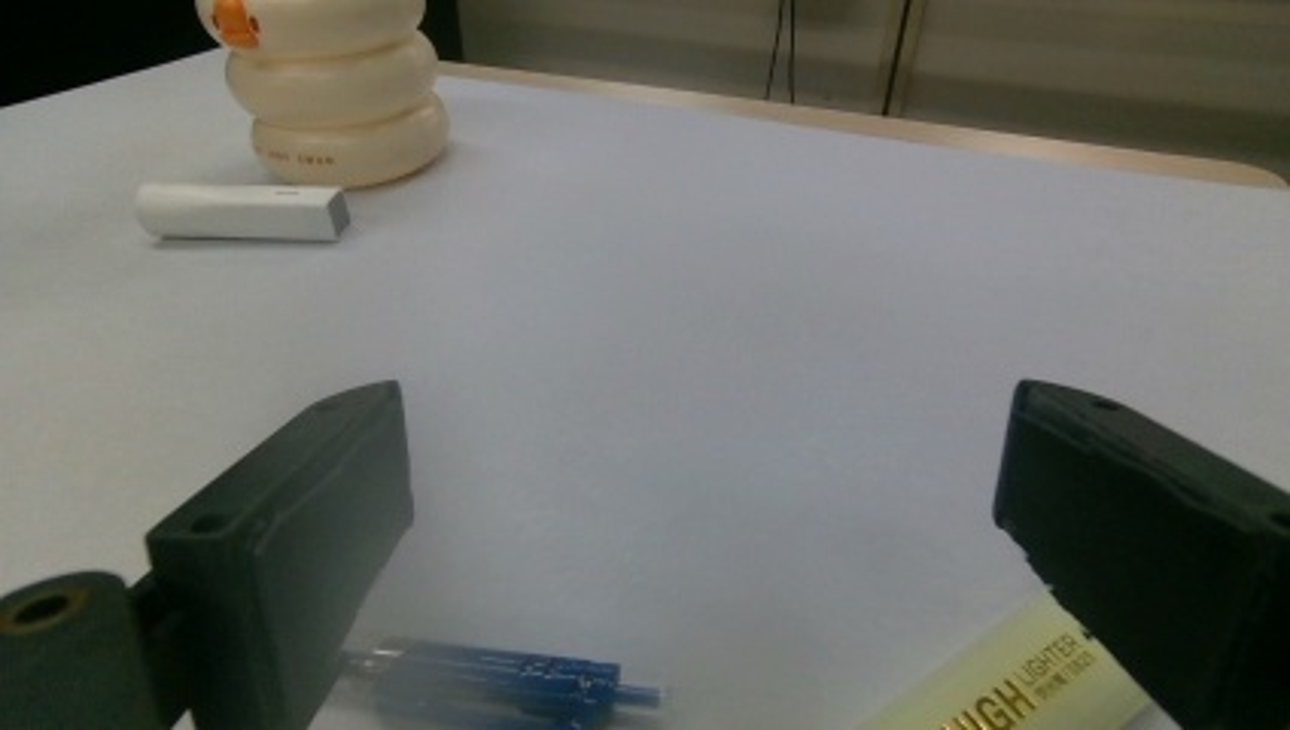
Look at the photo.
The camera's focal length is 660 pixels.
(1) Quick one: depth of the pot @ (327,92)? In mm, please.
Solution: 306mm.
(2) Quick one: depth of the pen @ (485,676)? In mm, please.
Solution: 135mm.
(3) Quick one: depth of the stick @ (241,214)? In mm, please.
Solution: 290mm.
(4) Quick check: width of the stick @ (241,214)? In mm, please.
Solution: 23mm.
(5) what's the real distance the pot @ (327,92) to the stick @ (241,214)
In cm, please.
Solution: 6.9cm.
